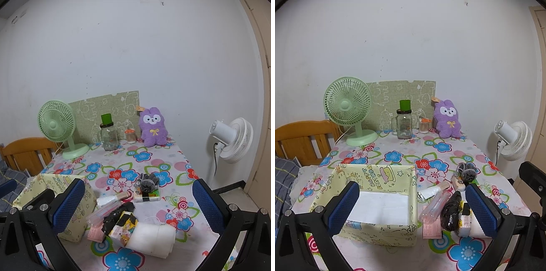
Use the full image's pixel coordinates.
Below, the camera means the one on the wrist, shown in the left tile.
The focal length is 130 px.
Question: So how far away from us is the snack packet seen at (122,228) in this picture? No need to be exact.
Answer: 20 cm

Question: Looking from the camera, how much further away is the spot at (128,157) than the spot at (122,192)? No need to be exact.
Answer: 23 cm

Question: Which one is less deep in the scene, the spot at (100,206) or the spot at (242,113)?
Answer: The spot at (100,206)

Question: depth from camera for the spot at (220,129)
No need to be exact.
Answer: 59 cm

Question: Does the spot at (91,212) lie farther from the camera than the spot at (80,148)? Yes or no?
Answer: No

Question: Please determine how far apart the snack packet seen at (122,228) and the spot at (128,157) are. No need to be exact.
Answer: 38 cm

